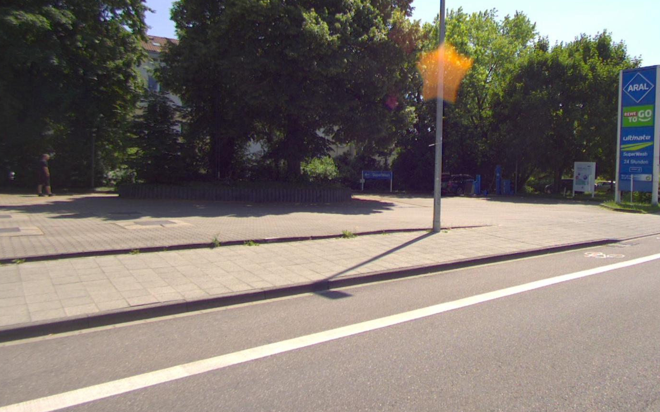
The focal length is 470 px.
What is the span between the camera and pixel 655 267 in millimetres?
8231

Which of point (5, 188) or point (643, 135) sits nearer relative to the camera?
point (643, 135)

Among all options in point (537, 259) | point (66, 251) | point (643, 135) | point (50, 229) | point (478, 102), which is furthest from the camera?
point (478, 102)

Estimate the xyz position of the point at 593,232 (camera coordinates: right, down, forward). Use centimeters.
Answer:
(754, 74, 1304)

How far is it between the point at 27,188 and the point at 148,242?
21.6m

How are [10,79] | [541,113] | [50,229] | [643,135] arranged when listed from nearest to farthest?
[50,229]
[643,135]
[10,79]
[541,113]

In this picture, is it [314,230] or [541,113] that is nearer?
[314,230]

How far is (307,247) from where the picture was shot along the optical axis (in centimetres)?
898

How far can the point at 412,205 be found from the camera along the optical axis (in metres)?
21.8

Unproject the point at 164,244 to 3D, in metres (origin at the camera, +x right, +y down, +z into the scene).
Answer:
(-3.13, 0.69, 9.40)

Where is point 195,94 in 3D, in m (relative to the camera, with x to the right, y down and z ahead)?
(-6.60, -5.32, 23.79)

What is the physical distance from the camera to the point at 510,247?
10067 mm

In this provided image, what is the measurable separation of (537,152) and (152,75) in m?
24.4

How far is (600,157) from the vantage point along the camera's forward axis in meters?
32.7

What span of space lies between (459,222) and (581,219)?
5.29 metres

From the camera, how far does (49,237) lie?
1000 centimetres

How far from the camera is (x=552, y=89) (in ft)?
93.8

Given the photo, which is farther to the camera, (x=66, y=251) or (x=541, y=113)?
(x=541, y=113)

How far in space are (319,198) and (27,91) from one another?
57.3 feet

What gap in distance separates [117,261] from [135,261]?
0.79ft

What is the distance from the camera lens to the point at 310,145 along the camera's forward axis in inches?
973

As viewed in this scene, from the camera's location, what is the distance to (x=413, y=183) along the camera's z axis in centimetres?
3888

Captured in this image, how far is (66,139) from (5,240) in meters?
20.6
